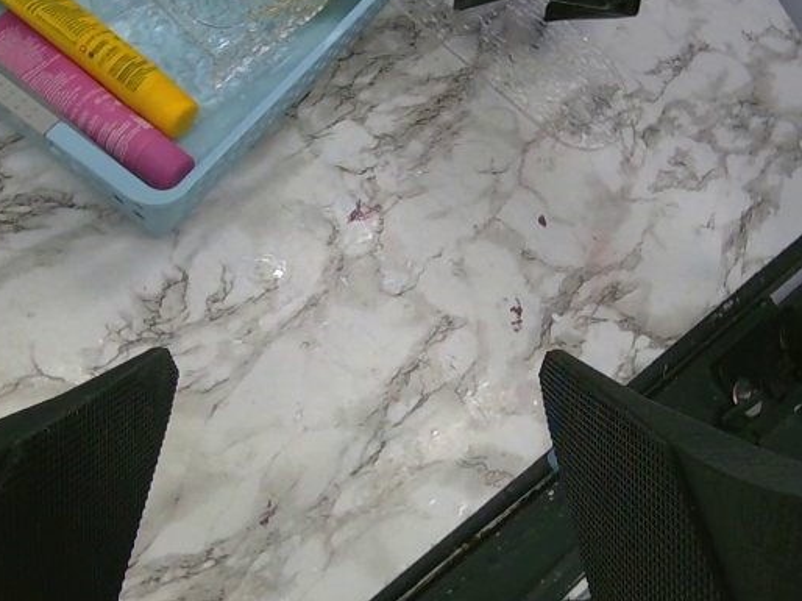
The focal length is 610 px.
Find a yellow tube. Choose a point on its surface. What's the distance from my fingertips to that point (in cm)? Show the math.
Where the fingertips would meet: at (356, 364), depth ≈ 14.9 cm
Yellow tube: at (55, 14), depth ≈ 35.6 cm
Ahead = object depth - fingertip depth = 35.6 - 14.9 = 20.7 cm
Right of the fingertips ≈ -18.7 cm
Down from the fingertips ≈ -17.9 cm
Straight-line distance = √(ahead² + right² + down²) = √(20.7² + (-18.7)² + (-17.9)²) = 33.1 cm
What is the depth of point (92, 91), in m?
0.35
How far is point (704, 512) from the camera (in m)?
0.07
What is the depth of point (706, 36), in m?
0.61
